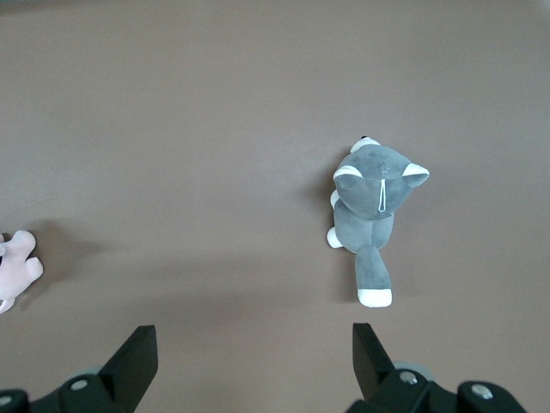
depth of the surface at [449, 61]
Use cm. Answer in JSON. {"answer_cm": 62.9}
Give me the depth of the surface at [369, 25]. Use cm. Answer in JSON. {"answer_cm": 62.7}
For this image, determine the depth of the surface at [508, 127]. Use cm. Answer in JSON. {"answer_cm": 63.2}
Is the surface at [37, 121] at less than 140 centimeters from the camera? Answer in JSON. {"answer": true}
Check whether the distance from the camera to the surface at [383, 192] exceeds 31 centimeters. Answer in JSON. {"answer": true}
